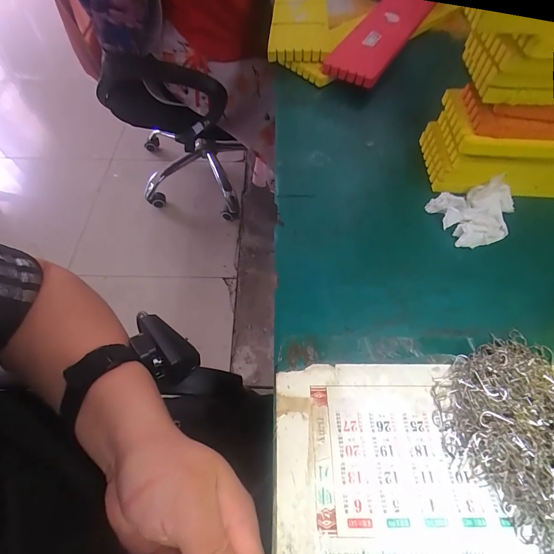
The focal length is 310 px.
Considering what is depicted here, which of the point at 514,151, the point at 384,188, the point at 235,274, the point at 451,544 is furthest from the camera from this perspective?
the point at 235,274

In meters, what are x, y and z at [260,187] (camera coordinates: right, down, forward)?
(-0.062, -0.327, 1.139)

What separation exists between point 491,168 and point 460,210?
5.0 centimetres

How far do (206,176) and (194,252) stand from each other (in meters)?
0.320

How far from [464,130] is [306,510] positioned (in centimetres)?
32.2

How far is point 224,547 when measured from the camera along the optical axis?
0.169 m

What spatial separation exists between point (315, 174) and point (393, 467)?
26.7 cm

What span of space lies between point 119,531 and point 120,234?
1346 mm

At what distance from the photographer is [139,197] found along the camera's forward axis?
1283 millimetres

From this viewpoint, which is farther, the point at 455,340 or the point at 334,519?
the point at 455,340

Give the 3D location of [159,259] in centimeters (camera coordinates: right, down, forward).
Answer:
(-49.3, -7.4, 130.4)

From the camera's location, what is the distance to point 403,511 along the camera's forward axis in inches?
7.41

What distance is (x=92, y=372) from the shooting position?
0.248 metres

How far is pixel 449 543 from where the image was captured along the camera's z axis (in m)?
0.182

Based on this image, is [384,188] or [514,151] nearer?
[514,151]

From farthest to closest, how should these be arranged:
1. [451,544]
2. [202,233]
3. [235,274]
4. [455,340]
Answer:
[202,233]
[235,274]
[455,340]
[451,544]

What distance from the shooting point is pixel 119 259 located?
1.367 meters

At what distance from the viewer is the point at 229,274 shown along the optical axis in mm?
1141

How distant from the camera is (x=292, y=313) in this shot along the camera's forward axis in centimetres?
25.2

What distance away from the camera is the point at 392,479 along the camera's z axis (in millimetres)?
196

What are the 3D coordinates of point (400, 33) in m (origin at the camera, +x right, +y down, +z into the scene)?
(0.179, -0.352, 0.451)

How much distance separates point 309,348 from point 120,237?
135.2 cm
